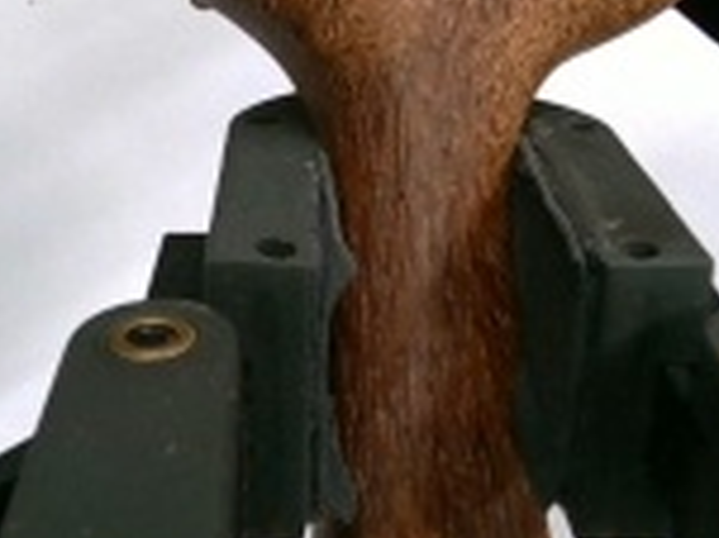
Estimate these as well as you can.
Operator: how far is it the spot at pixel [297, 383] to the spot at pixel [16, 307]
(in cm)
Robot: approximately 21.4 centimetres
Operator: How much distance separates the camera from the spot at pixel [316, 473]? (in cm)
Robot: approximately 8.8 centimetres
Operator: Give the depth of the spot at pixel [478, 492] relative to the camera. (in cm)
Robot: approximately 9.5 centimetres
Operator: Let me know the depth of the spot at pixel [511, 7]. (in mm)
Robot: approximately 99 millimetres
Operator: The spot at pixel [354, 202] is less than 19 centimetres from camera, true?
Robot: yep
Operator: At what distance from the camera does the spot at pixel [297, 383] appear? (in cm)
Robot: approximately 8.3 centimetres
